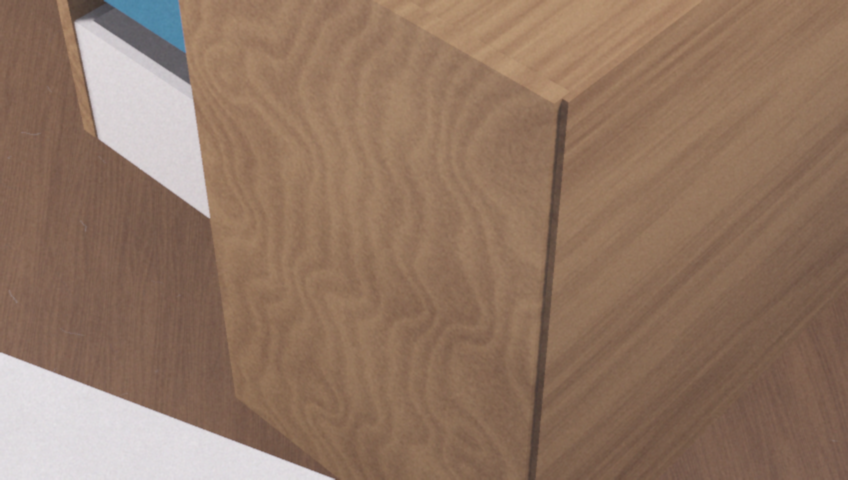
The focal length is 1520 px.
What's the distance to point x=790, y=298 from the camera position? In cm, please. 101 cm
Along the viewing direction, how far away is point x=424, y=219? In cm, please. 75 cm
Point x=335, y=148 or point x=273, y=442: which one is farther away from the camera? point x=273, y=442
I'd like the distance from the camera to point x=792, y=18. In cm, please. 77 cm
What distance is there between point x=273, y=442 and point x=601, y=404? In cm, please. 27 cm
depth from camera for point x=582, y=231
In cm, please. 71 cm
